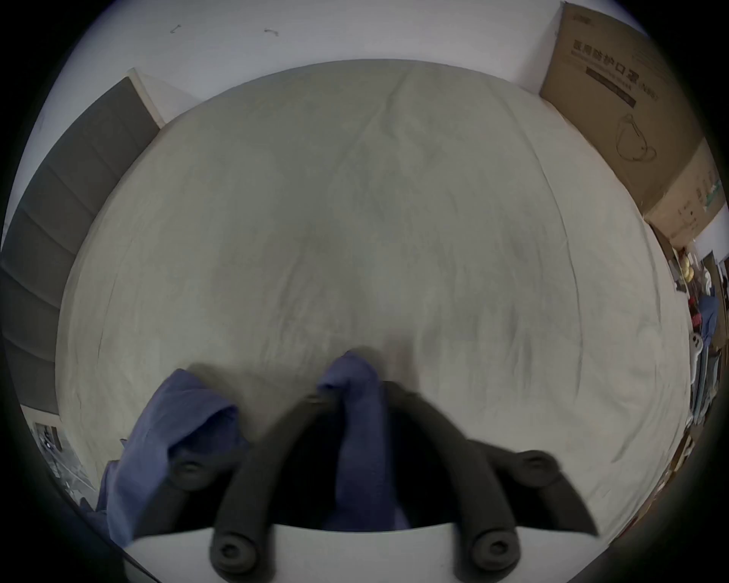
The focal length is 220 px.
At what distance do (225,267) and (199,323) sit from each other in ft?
0.152

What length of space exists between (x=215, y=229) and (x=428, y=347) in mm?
190

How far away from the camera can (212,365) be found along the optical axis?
114 mm

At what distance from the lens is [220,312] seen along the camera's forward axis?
0.126 metres

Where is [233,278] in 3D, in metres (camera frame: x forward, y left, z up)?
(0.135, 0.093, 0.009)

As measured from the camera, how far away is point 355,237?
0.458 ft

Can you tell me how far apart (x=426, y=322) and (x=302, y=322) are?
2.81 inches

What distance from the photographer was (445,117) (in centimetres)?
20.4

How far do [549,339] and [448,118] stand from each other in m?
0.272

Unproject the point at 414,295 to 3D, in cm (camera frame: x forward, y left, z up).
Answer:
(12.4, -2.9, -0.2)

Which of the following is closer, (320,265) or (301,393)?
(301,393)

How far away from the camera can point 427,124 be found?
0.195 m

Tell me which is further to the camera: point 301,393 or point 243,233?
point 243,233

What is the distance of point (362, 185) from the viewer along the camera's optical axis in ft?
0.517

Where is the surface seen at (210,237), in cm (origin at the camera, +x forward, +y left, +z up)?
(15.1, 13.2, 4.6)

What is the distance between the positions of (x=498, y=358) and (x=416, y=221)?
0.104 metres

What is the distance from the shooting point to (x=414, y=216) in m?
0.144

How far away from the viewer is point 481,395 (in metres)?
0.101

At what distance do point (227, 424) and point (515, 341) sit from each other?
0.605 ft

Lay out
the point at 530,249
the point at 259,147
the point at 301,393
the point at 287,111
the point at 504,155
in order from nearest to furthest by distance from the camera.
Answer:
the point at 301,393
the point at 530,249
the point at 504,155
the point at 259,147
the point at 287,111

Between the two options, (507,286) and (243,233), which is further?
(243,233)

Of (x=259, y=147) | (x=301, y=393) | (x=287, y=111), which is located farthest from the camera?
(x=287, y=111)

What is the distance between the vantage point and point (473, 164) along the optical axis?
16.6 centimetres
